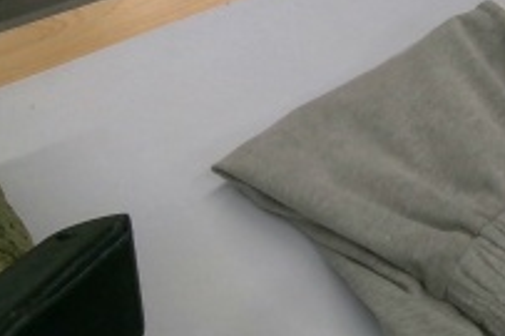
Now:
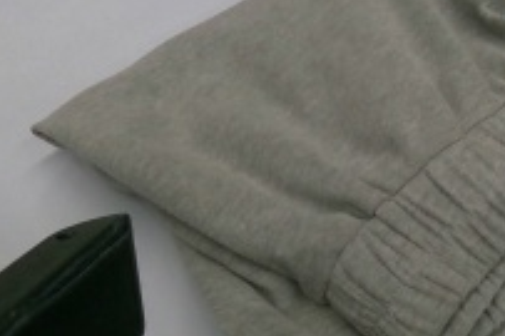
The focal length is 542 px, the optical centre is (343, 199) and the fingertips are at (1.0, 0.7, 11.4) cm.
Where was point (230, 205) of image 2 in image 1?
[376, 223]
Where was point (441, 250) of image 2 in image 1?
out of view
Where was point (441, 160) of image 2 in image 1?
out of view
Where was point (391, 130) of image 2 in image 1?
[486, 175]
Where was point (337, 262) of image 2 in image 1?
[456, 265]
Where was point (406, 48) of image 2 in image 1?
[488, 118]
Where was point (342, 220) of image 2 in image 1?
[458, 235]
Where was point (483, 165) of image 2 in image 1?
out of view
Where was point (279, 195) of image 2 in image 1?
[406, 218]
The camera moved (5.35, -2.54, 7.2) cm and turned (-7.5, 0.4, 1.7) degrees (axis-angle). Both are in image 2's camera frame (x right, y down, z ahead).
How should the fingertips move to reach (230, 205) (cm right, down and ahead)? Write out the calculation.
In image 1: (376, 223)
Lens distortion: small
Without the rotation = (376, 223) rotated by (7.5, -0.4, -1.7) degrees = (372, 151)
Shift in x = 372 - 230 = 142 px
Pixels from centre = 372 - 343 = 29 px
Depth = (focal length · move right - pixels from centre · move ahead) / shift = (542 · 5.35 - 29 · 7.2) / 142 = (2899.7 - 208.8) / 142 = 2690.9 / 142 = 18.9 cm
Right of the camera = (x - centre x) · depth / focal length = (230 - 343) · 18.9 / 542 = -3.9 cm
Down from the camera = (y - centre y) · depth / focal length = (205 - 199) · 18.9 / 542 = 0.2 cm
Offset = (right, down, depth) - fingertips = (-3.9, 0.2, 18.9) - (1.0, 0.7, 11.4) = (-4.9, -0.5, 7.5) cm
Between the fingers? no
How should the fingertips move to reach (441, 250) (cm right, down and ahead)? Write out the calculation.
In image 1: out of view, so can't triangulate
Estimated depth ≈ 18.9 cm
Right of the camera = (x - centre x) · depth / focal length = (441 - 343) · 18.9 / 542 = 3.4 cm
Down from the camera = (y - centre y) · depth / focal length = (250 - 199) · 18.9 / 542 = 1.8 cm
Offset = (right, down, depth) - fingertips = (3.4, 1.8, 18.9) - (1.0, 0.7, 11.4) = (2.4, 1.1, 7.5) cm
Between the fingers? no
